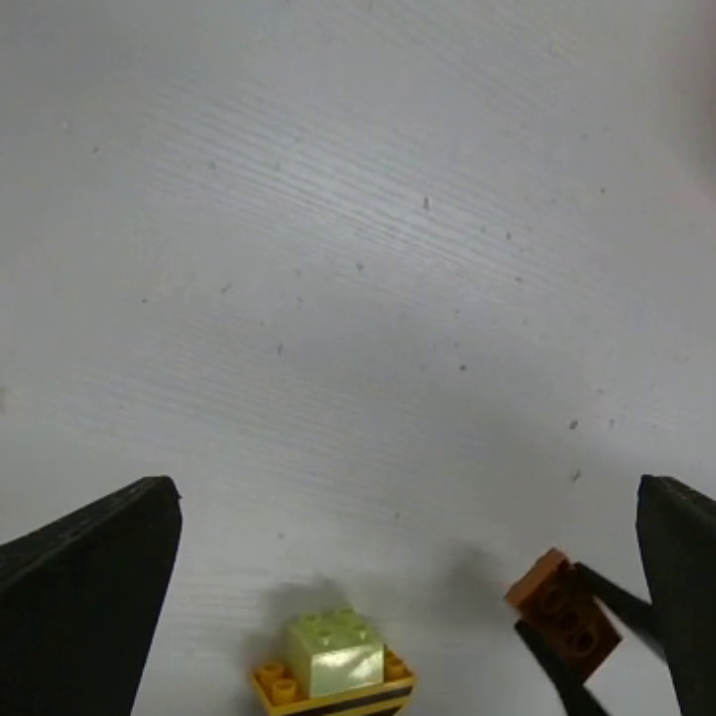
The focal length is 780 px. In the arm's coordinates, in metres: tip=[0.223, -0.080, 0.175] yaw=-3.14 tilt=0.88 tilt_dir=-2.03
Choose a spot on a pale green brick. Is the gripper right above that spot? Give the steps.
Pale green brick: at (333, 645)
Where the gripper would land: (212, 402)
Error right in the image ≈ 0.038 m
Error up in the image ≈ -0.097 m
Image right, in the arm's axes = (cos(yaw), sin(yaw)) = (cos(-3.14), sin(-3.14)) = (-1.000, -0.002)
Image up, in the arm's axes = (-sin(yaw), cos(yaw)) = (0.002, -1.000)
Move = error right × image right + error up × image up = 0.038 × (-1.000, -0.002) + (-0.097) × (0.002, -1.000) = (-0.038, 0.097) m
Goal = tip + move = (0.223, -0.080) + (-0.038, 0.097) = (0.185, 0.017) m
Distance to move = √((-0.038)² + 0.097²) = 0.104 m
Lined up (within 0.02 m)? 0.104 ≥ 0.02, so no
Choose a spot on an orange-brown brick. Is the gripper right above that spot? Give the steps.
Orange-brown brick: at (552, 600)
Where the gripper would land: (212, 402)
Error right in the image ≈ 0.130 m
Error up in the image ≈ -0.088 m
Image right, in the arm's axes = (cos(yaw), sin(yaw)) = (cos(-3.14), sin(-3.14)) = (-1.000, -0.002)
Image up, in the arm's axes = (-sin(yaw), cos(yaw)) = (0.002, -1.000)
Move = error right × image right + error up × image up = 0.130 × (-1.000, -0.002) + (-0.088) × (0.002, -1.000) = (-0.130, 0.088) m
Goal = tip + move = (0.223, -0.080) + (-0.130, 0.088) = (0.093, 0.008) m
Distance to move = √((-0.130)² + 0.088²) = 0.157 m
Lined up (within 0.02 m)? 0.157 ≥ 0.02, so no
